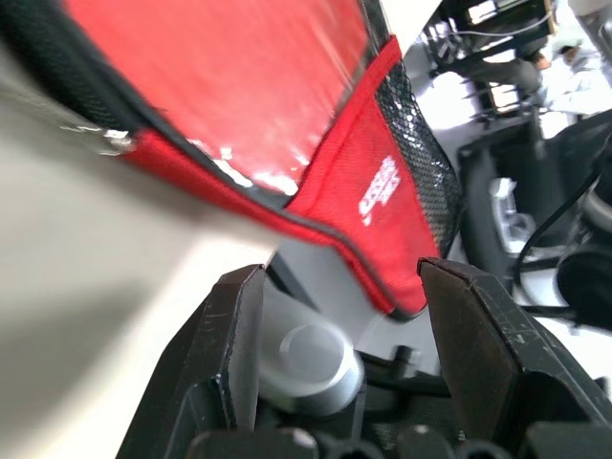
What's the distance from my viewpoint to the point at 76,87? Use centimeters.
9.5 cm
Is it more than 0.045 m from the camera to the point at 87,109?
Yep
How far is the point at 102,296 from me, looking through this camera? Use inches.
4.3 in
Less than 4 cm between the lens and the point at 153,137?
Nope
